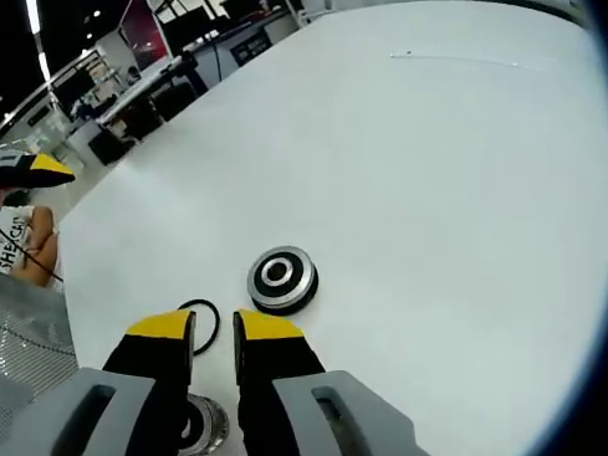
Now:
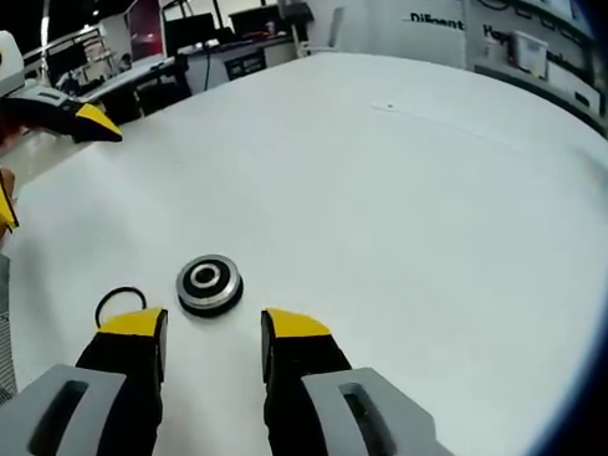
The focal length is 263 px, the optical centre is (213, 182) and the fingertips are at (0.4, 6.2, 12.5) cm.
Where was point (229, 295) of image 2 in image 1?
[305, 287]
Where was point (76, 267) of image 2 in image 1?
[135, 289]
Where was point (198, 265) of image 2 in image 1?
[266, 262]
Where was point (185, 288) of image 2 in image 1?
[258, 290]
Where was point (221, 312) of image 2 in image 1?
[301, 308]
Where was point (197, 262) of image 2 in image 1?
[264, 259]
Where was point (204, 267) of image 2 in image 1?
[274, 263]
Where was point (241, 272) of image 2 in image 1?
[312, 260]
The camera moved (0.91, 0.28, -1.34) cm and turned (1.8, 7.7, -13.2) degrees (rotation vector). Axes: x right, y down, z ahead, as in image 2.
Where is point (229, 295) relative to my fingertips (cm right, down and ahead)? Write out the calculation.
Match in image 1: (305, 287)
Lens distortion: too large to triangulate
Depth ≈ 15.0 cm
Right of the camera ≈ 1.0 cm
Down from the camera ≈ 6.9 cm
Offset = (right, down, depth) - fingertips = (1.0, 6.9, 15.0) - (0.4, 6.2, 12.5) = (0.6, 0.7, 2.5) cm
If I closed now, would that point be between the fingertips? no
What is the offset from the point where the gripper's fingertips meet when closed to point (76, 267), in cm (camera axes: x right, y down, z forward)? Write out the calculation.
Match in image 1: (135, 289)
Lens distortion: too large to triangulate
Depth ≈ 22.2 cm
Right of the camera ≈ -13.3 cm
Down from the camera ≈ 8.3 cm
Offset = (right, down, depth) - fingertips = (-13.3, 8.3, 22.2) - (0.4, 6.2, 12.5) = (-13.7, 2.1, 9.7) cm
If I closed now, would that point be between the fingertips? no
